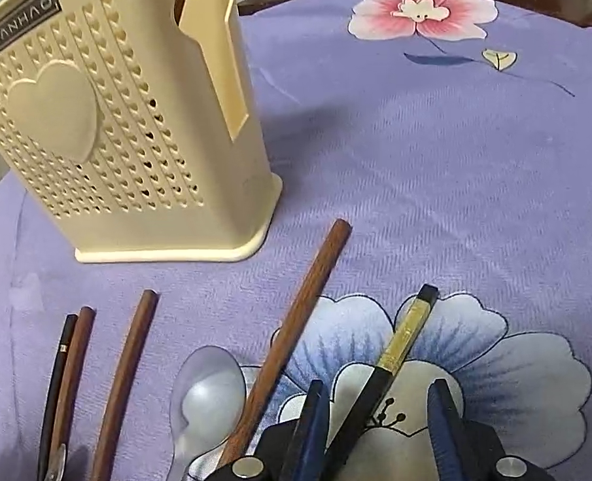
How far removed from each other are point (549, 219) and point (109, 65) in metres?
0.195

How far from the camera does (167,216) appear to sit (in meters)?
0.183

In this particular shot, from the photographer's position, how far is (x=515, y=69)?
26.2 cm

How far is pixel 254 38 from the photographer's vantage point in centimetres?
39.8

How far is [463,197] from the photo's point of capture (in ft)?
0.603

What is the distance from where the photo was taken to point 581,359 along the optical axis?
0.113 metres

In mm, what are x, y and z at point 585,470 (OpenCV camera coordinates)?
(89, 72, 87)

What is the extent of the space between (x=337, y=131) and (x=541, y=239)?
141 mm

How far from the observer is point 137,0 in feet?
0.337

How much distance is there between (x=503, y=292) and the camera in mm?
143

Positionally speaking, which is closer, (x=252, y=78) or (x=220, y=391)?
(x=220, y=391)

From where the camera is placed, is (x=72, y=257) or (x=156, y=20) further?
(x=72, y=257)

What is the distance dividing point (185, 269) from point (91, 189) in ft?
0.208

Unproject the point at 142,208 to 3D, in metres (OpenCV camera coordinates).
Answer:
(-0.073, -0.016, 0.181)

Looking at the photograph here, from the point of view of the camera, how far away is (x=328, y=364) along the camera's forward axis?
5.67 inches

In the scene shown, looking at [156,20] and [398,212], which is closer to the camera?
[156,20]

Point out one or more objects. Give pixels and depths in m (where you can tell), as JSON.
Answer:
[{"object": "gold band", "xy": [407, 330]}, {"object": "plastic spoon", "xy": [204, 395], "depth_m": 0.148}, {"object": "round table", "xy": [574, 179], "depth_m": 0.173}]

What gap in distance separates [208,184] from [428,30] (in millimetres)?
304
